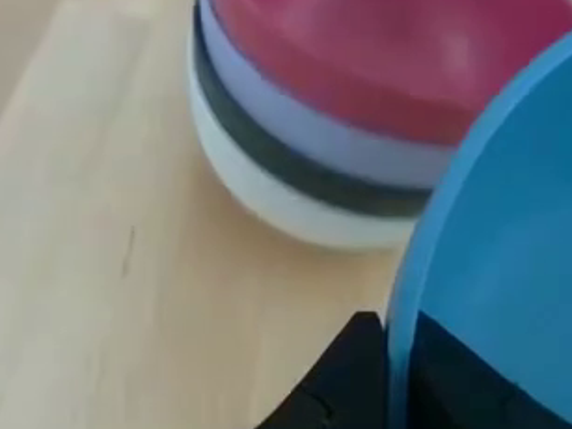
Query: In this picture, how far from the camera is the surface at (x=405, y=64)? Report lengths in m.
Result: The surface at (x=405, y=64) sits about 0.288m away.
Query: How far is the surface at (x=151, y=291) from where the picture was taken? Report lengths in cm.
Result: Estimated at 27.5cm.
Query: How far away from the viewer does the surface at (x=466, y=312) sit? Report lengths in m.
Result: Looks like 0.126m.
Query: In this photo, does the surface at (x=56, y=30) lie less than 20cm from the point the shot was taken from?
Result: Nope.
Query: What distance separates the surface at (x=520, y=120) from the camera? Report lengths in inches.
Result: Around 4.4in.
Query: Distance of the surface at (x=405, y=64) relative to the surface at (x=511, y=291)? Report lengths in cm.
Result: Looks like 18.1cm.
